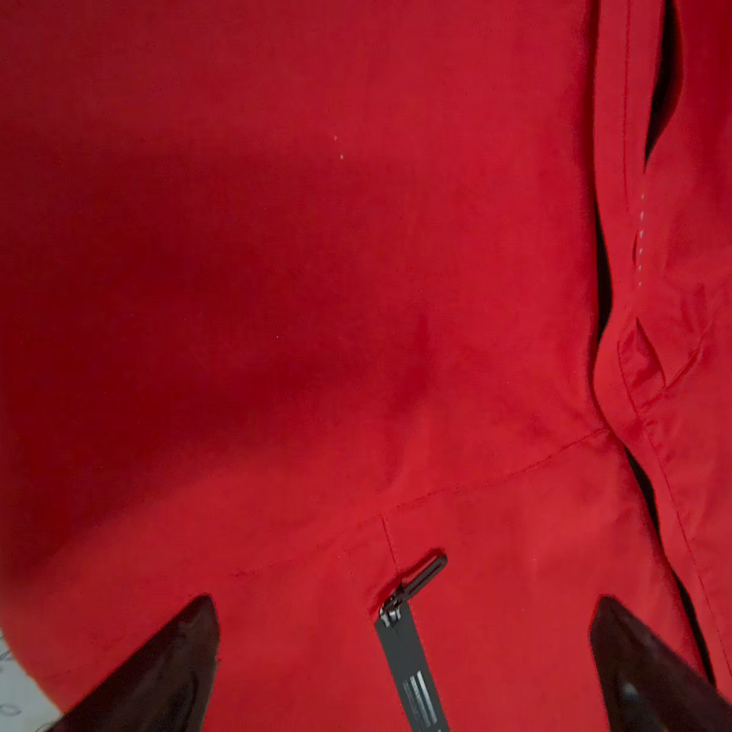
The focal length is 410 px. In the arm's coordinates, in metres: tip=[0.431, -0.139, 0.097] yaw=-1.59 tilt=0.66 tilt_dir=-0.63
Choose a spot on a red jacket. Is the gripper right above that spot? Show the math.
Red jacket: pixel (218, 316)
Going straight down, the gripper lands at: (344, 528)
Error right in the picture ≈ -0.044 m
Error up in the picture ≈ 0.071 m
Picture right, in the arm's axes = (cos(yaw), sin(yaw)) = (cos(-1.59), sin(-1.59)) = (-0.019, -1.000)
Picture up, in the arm's axes = (-sin(yaw), cos(yaw)) = (1.000, -0.019)
Move = error right · picture right + error up · picture up = -0.044 · (-0.019, -1.000) + 0.071 · (1.000, -0.019) = (0.072, 0.043) m
New position = tip + move = (0.431, -0.139) + (0.072, 0.043) = (0.503, -0.096) m
Distance to move = √(0.072² + 0.043²) = 0.084 m
Lined up (within 0.02 m)? 0.084 ≥ 0.02, so no
